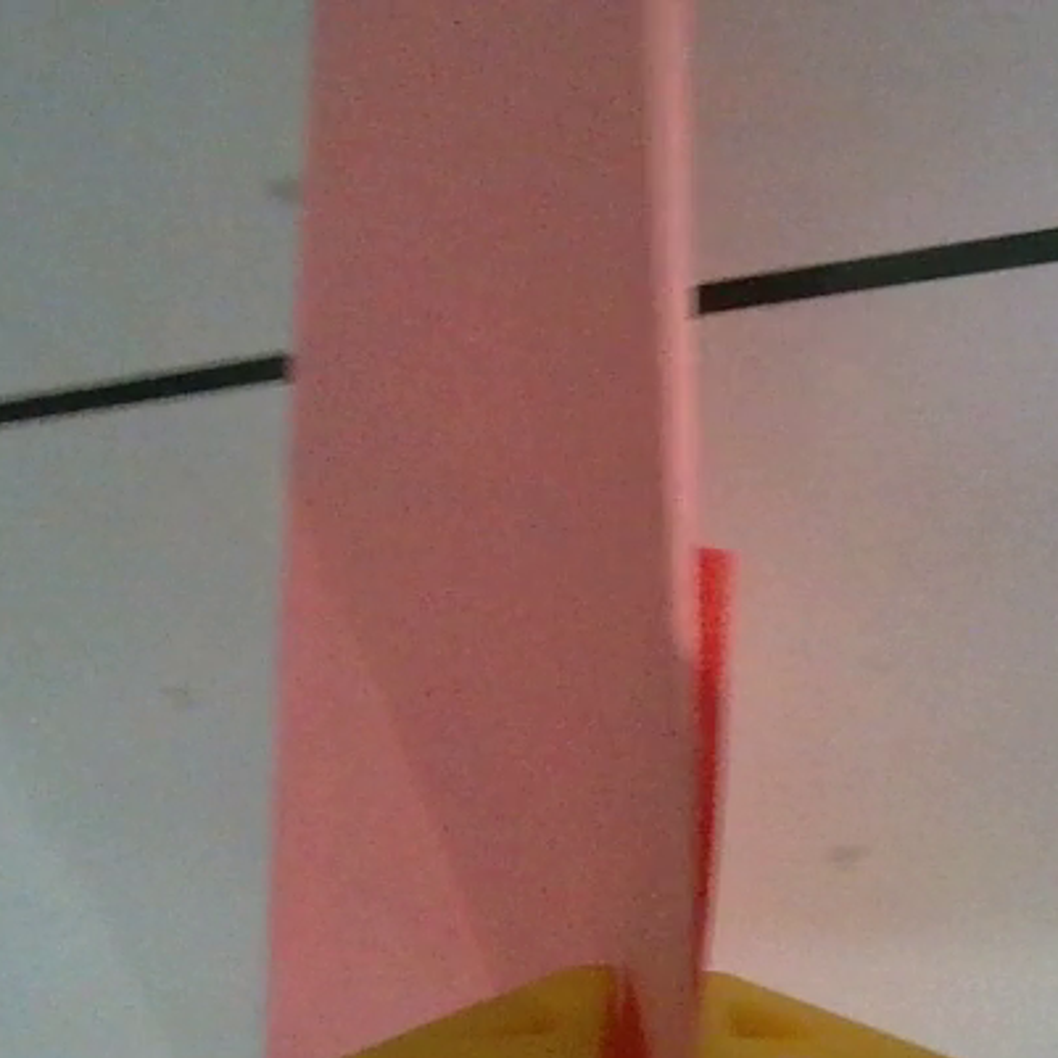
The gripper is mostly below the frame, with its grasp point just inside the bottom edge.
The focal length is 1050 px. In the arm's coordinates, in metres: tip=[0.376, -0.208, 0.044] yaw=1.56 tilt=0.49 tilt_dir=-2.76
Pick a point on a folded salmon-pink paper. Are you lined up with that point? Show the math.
Folded salmon-pink paper: at (486, 529)
Spot straight below the gripper: (698, 912)
Gap right in the image ~ -0.028 m
Gap up in the image ~ 0.049 m
Image right, in the arm's axes = (cos(yaw), sin(yaw)) = (cos(1.56), sin(1.56)) = (0.011, 1.000)
Image up, in the arm's axes = (-sin(yaw), cos(yaw)) = (-1.000, 0.011)
Move = gap right * image right + gap up * image up = -0.028 * (0.011, 1.000) + 0.049 * (-1.000, 0.011) = (-0.049, -0.027) m
New position = tip + move = (0.376, -0.208) + (-0.049, -0.027) = (0.327, -0.235) m
Distance to move = sqrt((-0.049)**2 + (-0.027)**2) = 0.056 m
Lined up (within 0.02 m)? 0.056 >= 0.02, so no
